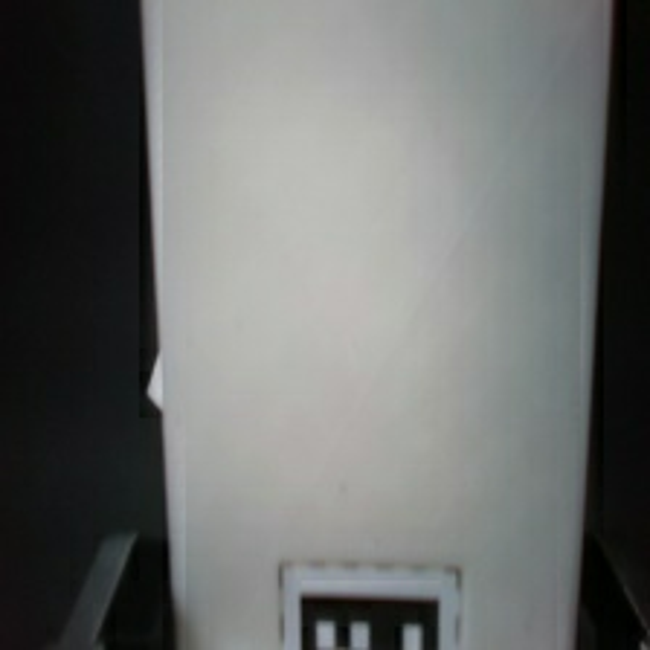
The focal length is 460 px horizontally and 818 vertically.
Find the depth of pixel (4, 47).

9.3 inches

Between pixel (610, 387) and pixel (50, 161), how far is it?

11.5 inches

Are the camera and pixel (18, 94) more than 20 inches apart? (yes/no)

no

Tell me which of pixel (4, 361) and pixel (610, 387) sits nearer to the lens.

pixel (610, 387)

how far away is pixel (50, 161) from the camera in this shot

9.5 inches

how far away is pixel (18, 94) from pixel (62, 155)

1.2 inches

